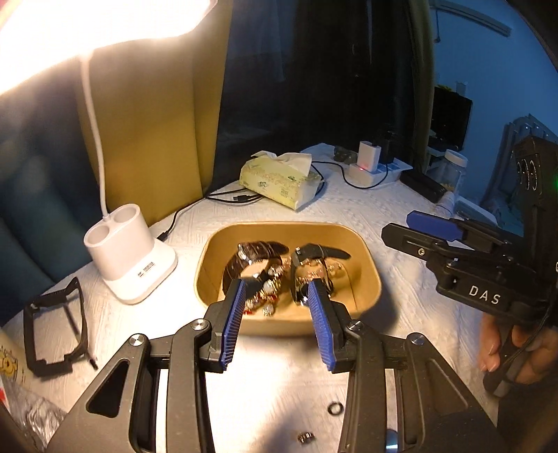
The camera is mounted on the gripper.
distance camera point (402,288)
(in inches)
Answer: 8.9
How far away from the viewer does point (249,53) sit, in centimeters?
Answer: 35.4
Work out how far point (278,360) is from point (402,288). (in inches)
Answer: 6.7
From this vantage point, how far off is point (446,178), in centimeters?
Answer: 39.0
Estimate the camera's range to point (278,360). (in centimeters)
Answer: 16.8
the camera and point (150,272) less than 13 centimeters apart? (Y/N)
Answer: N.
